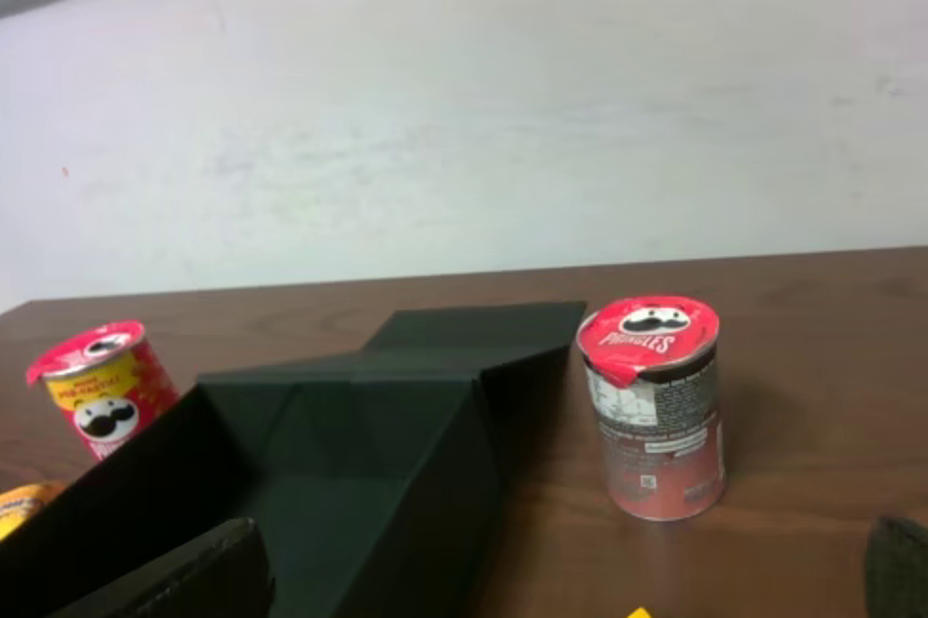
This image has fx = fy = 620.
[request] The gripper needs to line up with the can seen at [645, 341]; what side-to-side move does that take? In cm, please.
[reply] 4.1 cm right, roughly.
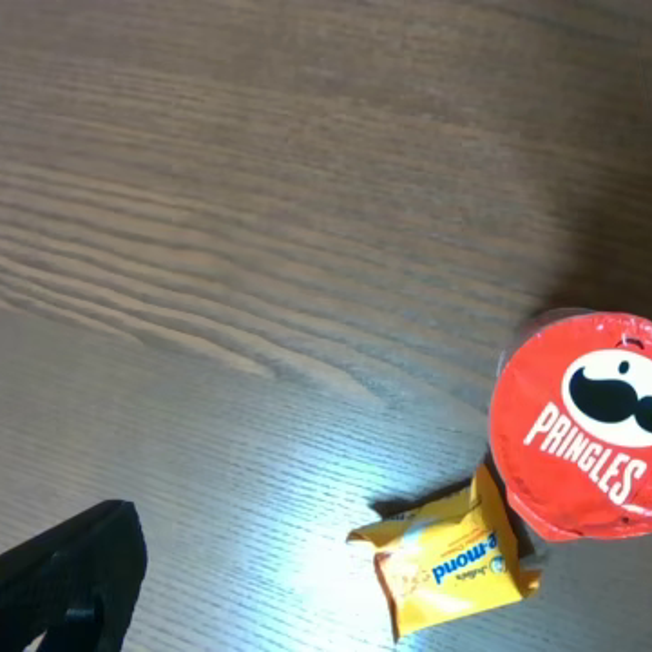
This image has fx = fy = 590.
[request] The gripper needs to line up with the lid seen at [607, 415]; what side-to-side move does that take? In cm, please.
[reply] 6.2 cm right, roughly.
